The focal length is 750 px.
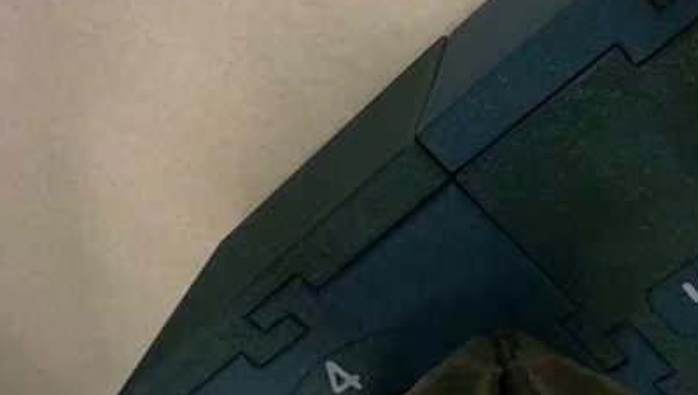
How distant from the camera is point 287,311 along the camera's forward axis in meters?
0.155

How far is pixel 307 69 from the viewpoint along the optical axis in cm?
22.5

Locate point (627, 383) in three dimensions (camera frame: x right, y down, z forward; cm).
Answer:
(5.8, 3.9, 14.7)

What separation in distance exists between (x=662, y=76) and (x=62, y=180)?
20.4 cm

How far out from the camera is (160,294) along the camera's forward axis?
27.4cm

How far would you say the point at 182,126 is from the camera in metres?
0.242

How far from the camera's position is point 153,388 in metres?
0.173

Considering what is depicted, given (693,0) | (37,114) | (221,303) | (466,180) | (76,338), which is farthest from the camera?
(76,338)

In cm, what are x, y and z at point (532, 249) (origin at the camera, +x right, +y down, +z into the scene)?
(3.5, 1.0, 13.7)

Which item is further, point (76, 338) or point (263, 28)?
point (76, 338)

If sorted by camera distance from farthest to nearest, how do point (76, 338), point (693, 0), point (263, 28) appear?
point (76, 338), point (263, 28), point (693, 0)

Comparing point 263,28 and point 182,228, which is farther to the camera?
point 182,228

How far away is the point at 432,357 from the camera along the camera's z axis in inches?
6.03

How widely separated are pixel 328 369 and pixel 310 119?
0.094 metres

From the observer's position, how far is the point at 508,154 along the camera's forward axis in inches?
5.12

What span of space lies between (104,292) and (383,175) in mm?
174

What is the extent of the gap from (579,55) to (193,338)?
0.325 ft

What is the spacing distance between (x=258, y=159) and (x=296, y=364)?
0.095m

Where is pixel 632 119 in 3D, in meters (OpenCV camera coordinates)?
(0.048, -0.013, 0.122)

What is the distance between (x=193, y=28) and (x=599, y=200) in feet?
0.461

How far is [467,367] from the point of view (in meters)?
0.113

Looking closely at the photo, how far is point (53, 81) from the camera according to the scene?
24.4cm
